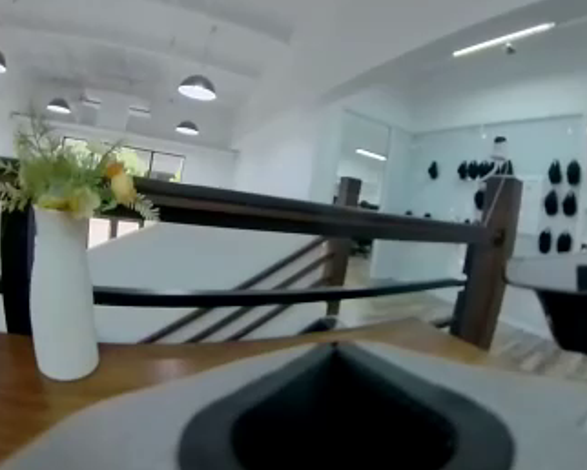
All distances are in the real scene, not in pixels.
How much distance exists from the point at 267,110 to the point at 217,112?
5.255 feet

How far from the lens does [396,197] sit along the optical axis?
3.785 metres

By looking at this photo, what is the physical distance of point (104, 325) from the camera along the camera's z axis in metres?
1.632

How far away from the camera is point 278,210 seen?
589 mm

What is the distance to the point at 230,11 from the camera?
2.851 meters

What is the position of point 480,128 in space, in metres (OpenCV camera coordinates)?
(2.305, -1.300, 2.785)

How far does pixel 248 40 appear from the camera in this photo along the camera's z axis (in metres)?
3.377

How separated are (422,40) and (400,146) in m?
2.409

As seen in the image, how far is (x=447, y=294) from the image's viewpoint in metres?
3.145

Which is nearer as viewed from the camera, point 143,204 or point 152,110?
point 143,204

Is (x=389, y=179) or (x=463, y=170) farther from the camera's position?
(x=389, y=179)

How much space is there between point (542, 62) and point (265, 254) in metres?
3.515

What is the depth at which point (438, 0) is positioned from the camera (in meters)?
1.238

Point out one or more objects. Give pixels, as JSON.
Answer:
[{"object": "vase", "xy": [62, 294]}]

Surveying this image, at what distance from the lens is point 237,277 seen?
2.008 meters

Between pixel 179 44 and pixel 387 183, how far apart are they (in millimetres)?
3704

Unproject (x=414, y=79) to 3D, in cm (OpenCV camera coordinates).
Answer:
(174.4, -227.2, 338.2)

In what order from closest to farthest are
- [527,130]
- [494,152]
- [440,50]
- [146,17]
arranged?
[494,152], [440,50], [527,130], [146,17]
